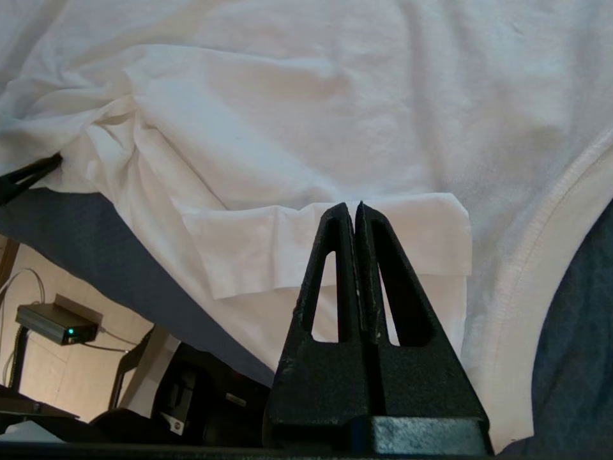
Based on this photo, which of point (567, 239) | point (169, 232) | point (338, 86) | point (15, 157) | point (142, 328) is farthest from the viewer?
point (142, 328)

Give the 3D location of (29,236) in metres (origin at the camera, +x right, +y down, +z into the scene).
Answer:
(-0.328, 0.007, 0.491)

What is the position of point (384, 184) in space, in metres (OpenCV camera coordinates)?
(0.052, -0.030, 0.276)

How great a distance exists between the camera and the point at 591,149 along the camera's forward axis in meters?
0.215

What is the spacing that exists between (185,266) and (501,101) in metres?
0.261

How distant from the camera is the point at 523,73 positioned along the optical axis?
23.9cm

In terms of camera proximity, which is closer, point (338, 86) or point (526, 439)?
point (526, 439)

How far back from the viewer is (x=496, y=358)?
0.757 ft

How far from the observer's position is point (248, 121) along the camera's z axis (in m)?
0.329

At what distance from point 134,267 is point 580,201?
1.214 ft

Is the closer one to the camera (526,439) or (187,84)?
(526,439)

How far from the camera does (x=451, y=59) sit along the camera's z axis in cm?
26.4

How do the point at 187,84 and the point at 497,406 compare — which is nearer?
the point at 497,406

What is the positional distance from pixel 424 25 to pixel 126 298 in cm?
36.5

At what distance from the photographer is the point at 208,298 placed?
32.7 cm

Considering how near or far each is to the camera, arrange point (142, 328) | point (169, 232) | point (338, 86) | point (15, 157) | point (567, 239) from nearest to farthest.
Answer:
point (567, 239) → point (338, 86) → point (169, 232) → point (15, 157) → point (142, 328)

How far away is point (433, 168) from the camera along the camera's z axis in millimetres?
263

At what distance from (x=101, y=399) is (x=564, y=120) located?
1.427 meters

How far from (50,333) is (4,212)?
88.6 centimetres

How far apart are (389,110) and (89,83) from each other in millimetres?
302

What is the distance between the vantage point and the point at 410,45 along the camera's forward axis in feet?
0.921

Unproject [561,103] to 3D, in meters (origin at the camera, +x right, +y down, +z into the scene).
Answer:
(0.143, -0.071, 0.226)

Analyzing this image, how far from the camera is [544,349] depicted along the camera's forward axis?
0.750 ft
